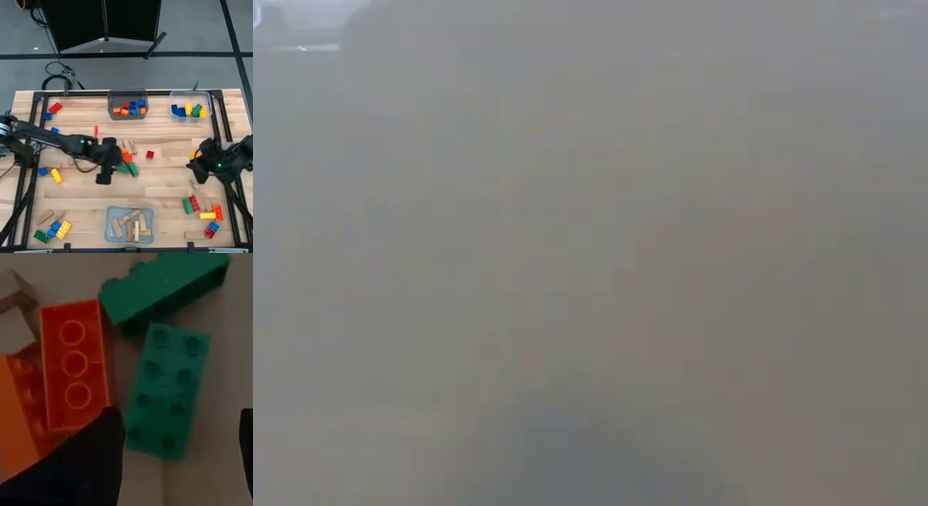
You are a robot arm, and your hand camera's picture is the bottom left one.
Question: How much distance separates the camera from the red-orange brick at <70, 363>?
A: 0.116m
B: 0.179m
Answer: B

Question: distance the red-orange brick at <70, 363> and point <166, 365>
A: 0.048m
B: 0.098m
Answer: A

Question: Tell me if point <105, 424> is beyond 0.14m from the camera.
A: No
B: Yes
Answer: A

